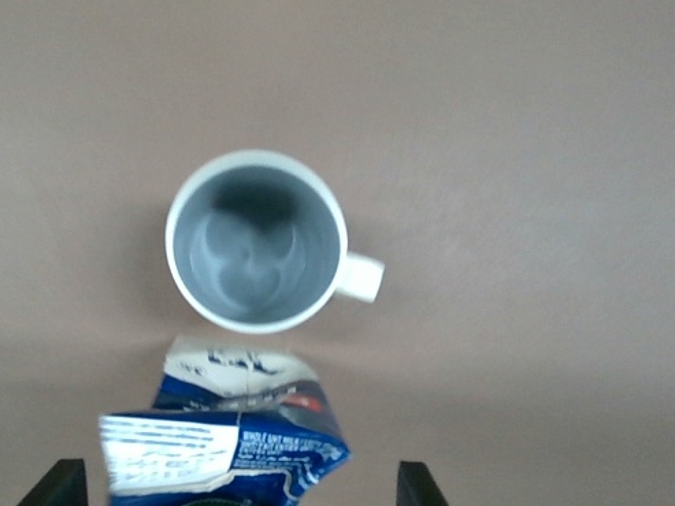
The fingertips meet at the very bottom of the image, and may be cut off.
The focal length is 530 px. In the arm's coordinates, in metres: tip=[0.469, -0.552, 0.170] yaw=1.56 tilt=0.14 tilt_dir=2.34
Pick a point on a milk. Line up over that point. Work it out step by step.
Milk: pixel (223, 487)
Going straight down, the gripper lands at: (241, 494)
Error right in the picture: about -0.006 m
Error up in the picture: about 0.002 m
Picture right, in the arm's axes = (cos(yaw), sin(yaw)) = (cos(1.56), sin(1.56)) = (0.011, 1.000)
Picture up, in the arm's axes = (-sin(yaw), cos(yaw)) = (-1.000, 0.011)
Move = error right * picture right + error up * picture up = -0.006 * (0.011, 1.000) + 0.002 * (-1.000, 0.011) = (-0.002, -0.006) m
Goal = tip + move = (0.469, -0.552) + (-0.002, -0.006) = (0.467, -0.558) m
Length of the move = sqrt((-0.002)^2 + (-0.006)^2) = 0.006 m
Lined up before the move (within 0.02 m)? 0.006 < 0.02, so yes
